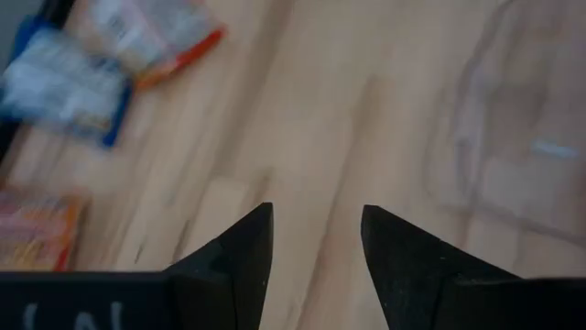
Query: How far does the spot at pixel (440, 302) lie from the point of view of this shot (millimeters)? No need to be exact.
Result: ~60 millimeters
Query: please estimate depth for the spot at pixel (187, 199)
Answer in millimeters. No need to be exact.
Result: ~323 millimeters
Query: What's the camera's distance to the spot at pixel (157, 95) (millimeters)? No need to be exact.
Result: ~347 millimeters
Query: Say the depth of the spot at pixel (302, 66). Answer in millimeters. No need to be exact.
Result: ~340 millimeters
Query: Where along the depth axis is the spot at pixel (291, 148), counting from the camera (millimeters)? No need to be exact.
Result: ~324 millimeters
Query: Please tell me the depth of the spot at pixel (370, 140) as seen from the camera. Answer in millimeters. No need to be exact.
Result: ~319 millimeters
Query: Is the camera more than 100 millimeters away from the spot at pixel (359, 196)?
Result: Yes
